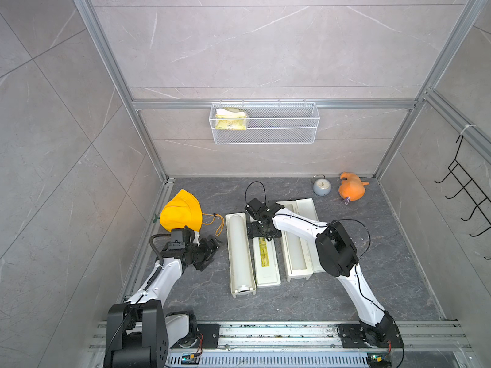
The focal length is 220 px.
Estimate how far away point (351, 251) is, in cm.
61.2
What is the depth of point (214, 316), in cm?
79.7
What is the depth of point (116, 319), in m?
0.415
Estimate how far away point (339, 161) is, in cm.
119.3
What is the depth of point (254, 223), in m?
0.912
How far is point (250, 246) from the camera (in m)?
0.966
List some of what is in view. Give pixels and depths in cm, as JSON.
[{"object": "small grey alarm clock", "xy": [321, 186], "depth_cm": 113.2}, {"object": "orange plush toy", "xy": [352, 188], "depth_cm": 107.7}]
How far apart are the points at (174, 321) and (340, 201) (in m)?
0.877
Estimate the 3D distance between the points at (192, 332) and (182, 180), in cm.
76.9
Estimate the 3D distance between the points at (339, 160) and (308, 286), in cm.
67.3
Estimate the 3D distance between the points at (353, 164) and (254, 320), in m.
0.905
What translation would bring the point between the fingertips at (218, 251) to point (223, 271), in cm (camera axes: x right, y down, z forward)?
1.6, 8.8, 1.8
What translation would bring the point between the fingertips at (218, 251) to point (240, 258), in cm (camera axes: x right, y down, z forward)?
8.7, 2.8, -0.5
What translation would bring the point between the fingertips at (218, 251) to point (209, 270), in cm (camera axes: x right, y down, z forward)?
-4.3, 8.5, 2.3
